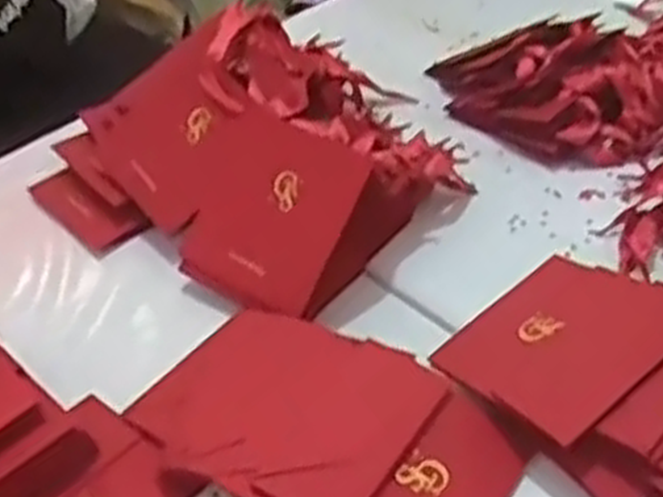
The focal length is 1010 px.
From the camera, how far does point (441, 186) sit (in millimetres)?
902

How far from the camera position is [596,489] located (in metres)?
0.65

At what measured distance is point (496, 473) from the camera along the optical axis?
0.67 meters

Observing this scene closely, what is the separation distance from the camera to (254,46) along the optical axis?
0.96m

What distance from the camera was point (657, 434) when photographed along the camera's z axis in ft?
2.06

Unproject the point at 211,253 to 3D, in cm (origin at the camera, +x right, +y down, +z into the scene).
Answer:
(-9.9, 0.4, 84.1)

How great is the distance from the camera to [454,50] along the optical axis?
3.631 ft

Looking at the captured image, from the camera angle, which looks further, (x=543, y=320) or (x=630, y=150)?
(x=630, y=150)

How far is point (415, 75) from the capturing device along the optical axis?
1.08 metres

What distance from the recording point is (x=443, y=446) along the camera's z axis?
0.67 metres

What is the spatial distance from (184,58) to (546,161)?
1.180 feet

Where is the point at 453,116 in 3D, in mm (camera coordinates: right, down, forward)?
(120, -131, 993)

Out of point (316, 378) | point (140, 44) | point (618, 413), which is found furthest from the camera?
point (140, 44)

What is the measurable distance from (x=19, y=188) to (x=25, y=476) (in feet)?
1.21

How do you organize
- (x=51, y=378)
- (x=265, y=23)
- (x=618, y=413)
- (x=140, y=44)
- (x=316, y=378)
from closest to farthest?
(x=618, y=413)
(x=316, y=378)
(x=51, y=378)
(x=265, y=23)
(x=140, y=44)

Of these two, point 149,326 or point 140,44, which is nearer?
point 149,326

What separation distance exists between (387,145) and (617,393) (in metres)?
0.31

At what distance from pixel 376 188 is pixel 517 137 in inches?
7.92

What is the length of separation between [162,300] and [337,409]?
0.824ft

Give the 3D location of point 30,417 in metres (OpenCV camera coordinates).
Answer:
(-0.208, 0.117, 0.715)

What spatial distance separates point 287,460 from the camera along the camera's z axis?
65.7 cm

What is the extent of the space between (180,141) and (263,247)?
0.16m

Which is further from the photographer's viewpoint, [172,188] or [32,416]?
[172,188]
